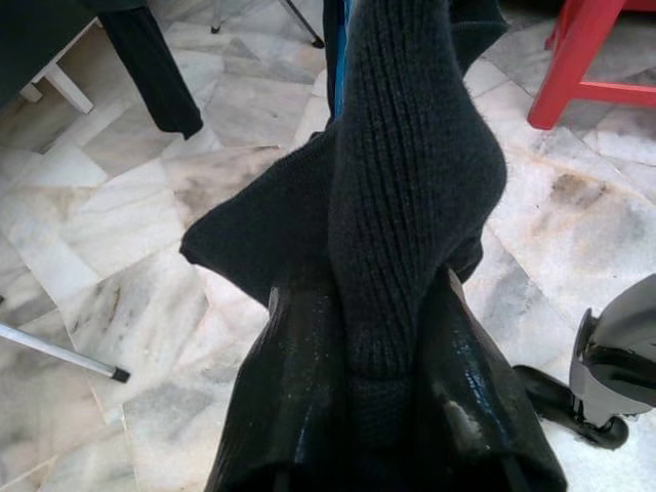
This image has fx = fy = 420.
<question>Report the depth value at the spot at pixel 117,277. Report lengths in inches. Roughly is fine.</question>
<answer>40 inches</answer>
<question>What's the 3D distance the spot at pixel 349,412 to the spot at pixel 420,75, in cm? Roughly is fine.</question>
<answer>5 centimeters</answer>
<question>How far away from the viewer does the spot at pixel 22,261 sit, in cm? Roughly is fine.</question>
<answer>110 centimeters</answer>
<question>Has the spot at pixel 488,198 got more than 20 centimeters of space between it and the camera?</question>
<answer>No</answer>
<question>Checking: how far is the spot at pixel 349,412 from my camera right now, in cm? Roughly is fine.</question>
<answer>6 centimeters</answer>
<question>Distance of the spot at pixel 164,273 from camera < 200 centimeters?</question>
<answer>Yes</answer>
